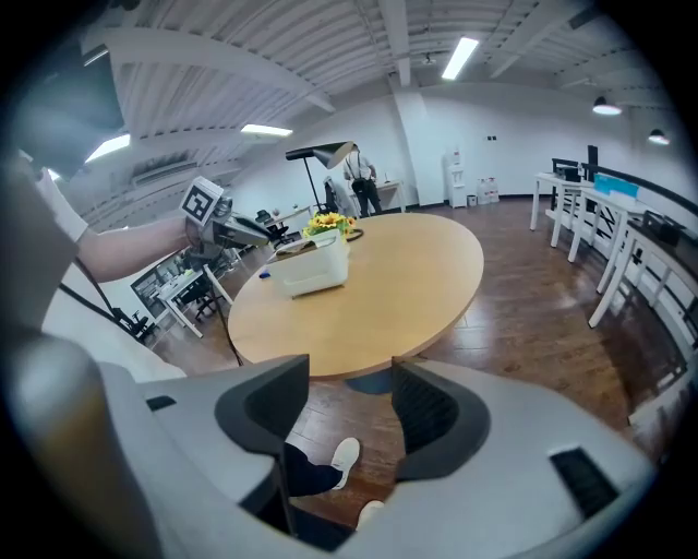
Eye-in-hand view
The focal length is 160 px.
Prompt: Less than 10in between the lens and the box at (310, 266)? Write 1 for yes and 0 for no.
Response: 0

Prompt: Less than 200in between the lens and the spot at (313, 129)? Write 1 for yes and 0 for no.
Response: 1

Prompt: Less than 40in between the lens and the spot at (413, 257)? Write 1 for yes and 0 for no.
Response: 1

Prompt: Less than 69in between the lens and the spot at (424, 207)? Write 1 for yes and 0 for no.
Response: 0

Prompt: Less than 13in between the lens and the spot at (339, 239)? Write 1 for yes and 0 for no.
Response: 0

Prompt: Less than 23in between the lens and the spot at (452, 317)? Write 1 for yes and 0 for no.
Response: 1

